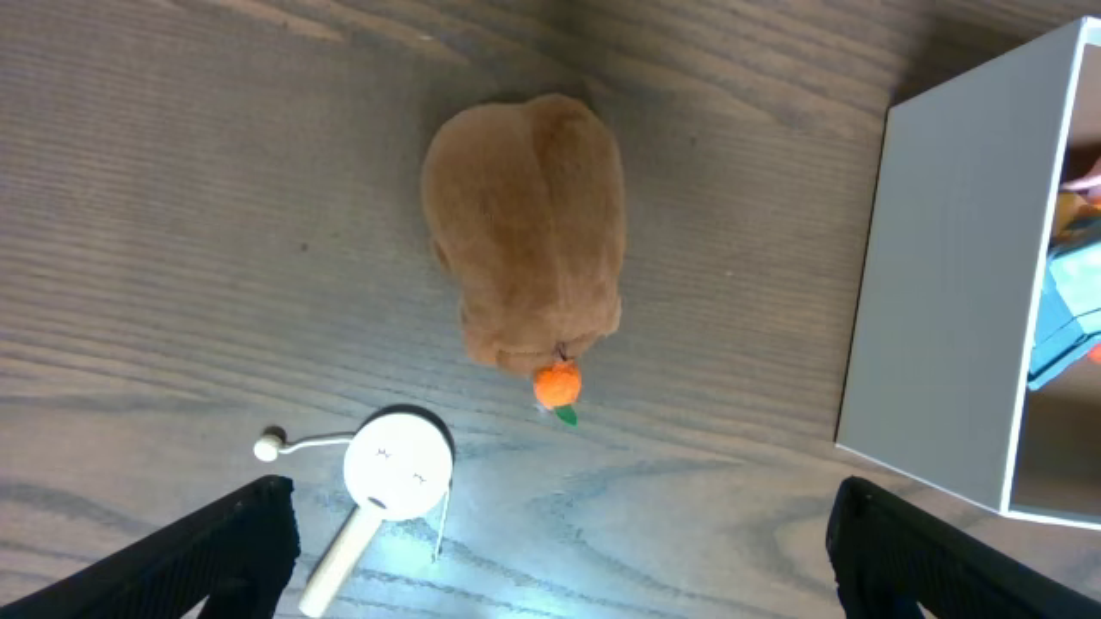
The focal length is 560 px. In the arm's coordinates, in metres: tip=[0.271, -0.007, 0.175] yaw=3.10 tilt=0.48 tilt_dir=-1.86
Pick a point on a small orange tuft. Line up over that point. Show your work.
Small orange tuft: pixel (559, 377)
Spot straight below the gripper: (503, 381)
Gap right in the image: about 0.021 m
Gap up in the image: about 0.007 m
Image right, in the arm's axes = (cos(yaw), sin(yaw)) = (cos(3.10), sin(3.10)) = (-0.999, 0.042)
Image up, in the arm's axes = (-sin(yaw), cos(yaw)) = (-0.042, -0.999)
Move = gap right * image right + gap up * image up = 0.021 * (-0.999, 0.042) + 0.007 * (-0.042, -0.999) = (-0.021, -0.006) m
Target = tip + move = (0.271, -0.007) + (-0.021, -0.006) = (0.250, -0.013) m
Distance to move = sqrt((-0.021)^2 + (-0.006)^2) = 0.022 m
Lined up before the move (within 0.02 m)? 0.022 >= 0.02, so no
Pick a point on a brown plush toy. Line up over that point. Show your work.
Brown plush toy: pixel (522, 181)
Spot straight below the gripper: (503, 381)
Gap right in the image: about 0.002 m
Gap up in the image: about 0.080 m
Image right, in the arm's axes = (cos(yaw), sin(yaw)) = (cos(3.10), sin(3.10)) = (-0.999, 0.042)
Image up, in the arm's axes = (-sin(yaw), cos(yaw)) = (-0.042, -0.999)
Move = gap right * image right + gap up * image up = 0.002 * (-0.999, 0.042) + 0.080 * (-0.042, -0.999) = (-0.005, -0.080) m
Target = tip + move = (0.271, -0.007) + (-0.005, -0.080) = (0.266, -0.087) m
Distance to move = sqrt((-0.005)^2 + (-0.080)^2) = 0.080 m
Lined up before the move (within 0.02 m)? 0.080 >= 0.02, so no
